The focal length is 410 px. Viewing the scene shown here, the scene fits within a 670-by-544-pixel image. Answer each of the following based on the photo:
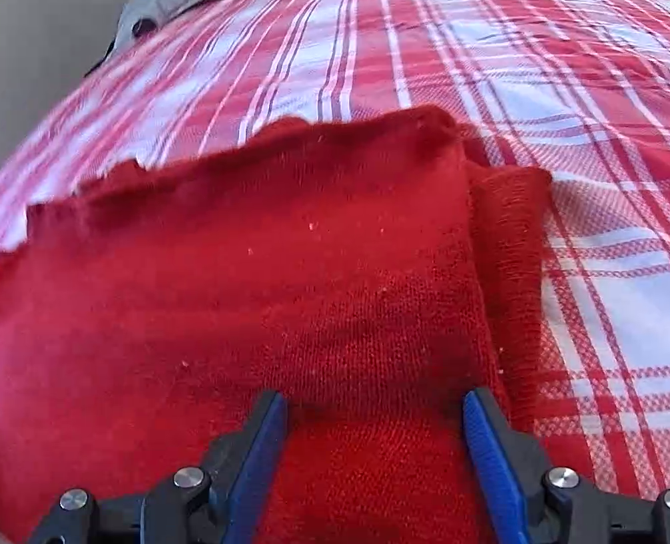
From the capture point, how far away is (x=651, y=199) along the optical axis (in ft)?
0.516

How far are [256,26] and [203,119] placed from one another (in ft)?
1.013

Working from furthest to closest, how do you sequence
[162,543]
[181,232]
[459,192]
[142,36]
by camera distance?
[142,36] → [181,232] → [459,192] → [162,543]

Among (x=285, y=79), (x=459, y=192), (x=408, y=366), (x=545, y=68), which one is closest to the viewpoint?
(x=408, y=366)

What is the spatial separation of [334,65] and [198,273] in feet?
0.821

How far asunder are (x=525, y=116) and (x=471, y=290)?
0.152 meters

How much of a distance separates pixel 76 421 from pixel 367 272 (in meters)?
0.147

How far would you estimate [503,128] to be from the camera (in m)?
0.216

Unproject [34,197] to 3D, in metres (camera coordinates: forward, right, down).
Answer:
(0.395, -0.369, -0.094)

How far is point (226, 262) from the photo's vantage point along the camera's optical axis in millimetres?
185

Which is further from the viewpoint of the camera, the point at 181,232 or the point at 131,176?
the point at 131,176

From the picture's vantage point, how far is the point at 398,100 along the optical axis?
25.8 cm

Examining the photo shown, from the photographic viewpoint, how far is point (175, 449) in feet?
0.428

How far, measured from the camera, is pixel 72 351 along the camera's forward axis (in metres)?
0.179

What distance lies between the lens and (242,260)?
0.182m

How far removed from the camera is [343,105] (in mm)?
273

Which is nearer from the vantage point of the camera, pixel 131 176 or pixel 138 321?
pixel 138 321

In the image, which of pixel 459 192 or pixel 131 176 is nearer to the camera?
pixel 459 192

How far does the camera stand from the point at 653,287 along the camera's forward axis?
13.0cm

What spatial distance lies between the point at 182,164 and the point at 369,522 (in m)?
0.226

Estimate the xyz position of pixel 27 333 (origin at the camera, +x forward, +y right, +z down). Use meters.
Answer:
(0.206, -0.199, 0.036)

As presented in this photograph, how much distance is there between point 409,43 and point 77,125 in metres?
0.560

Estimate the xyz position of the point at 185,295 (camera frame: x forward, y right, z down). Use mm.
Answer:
(180, -69, 10)
